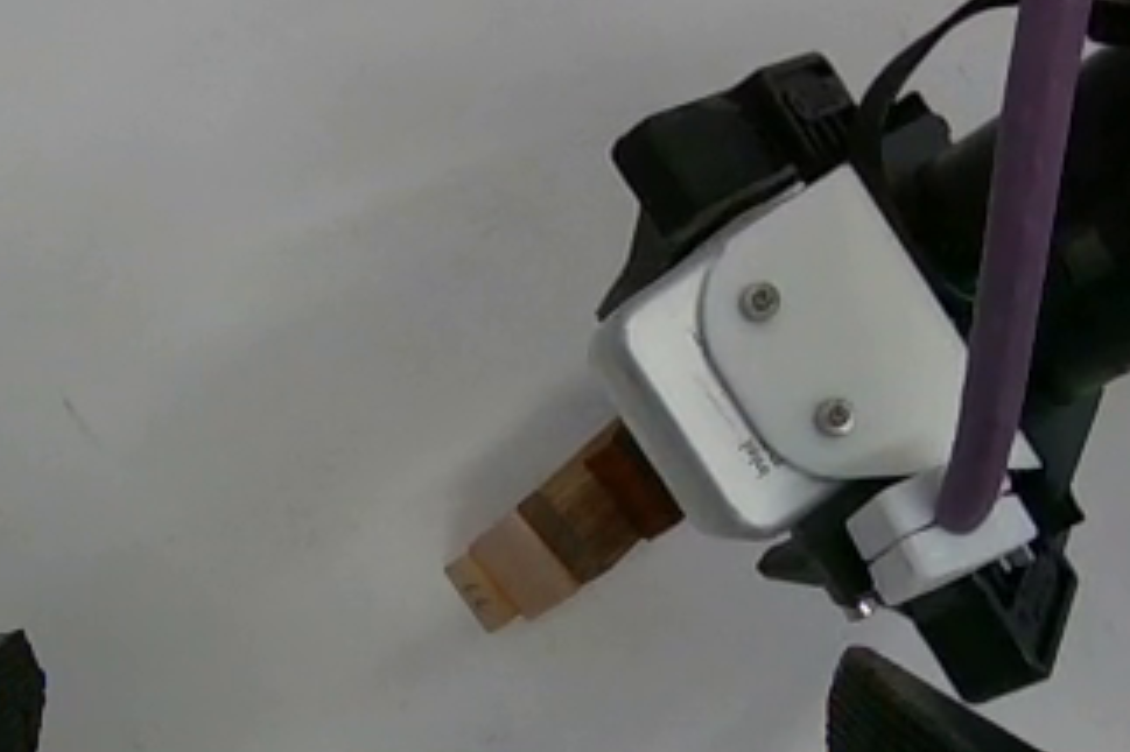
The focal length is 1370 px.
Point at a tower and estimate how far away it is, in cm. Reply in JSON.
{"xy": [547, 540], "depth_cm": 38.6}
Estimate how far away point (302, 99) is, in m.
0.463
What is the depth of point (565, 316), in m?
0.481
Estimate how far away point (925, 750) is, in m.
0.116
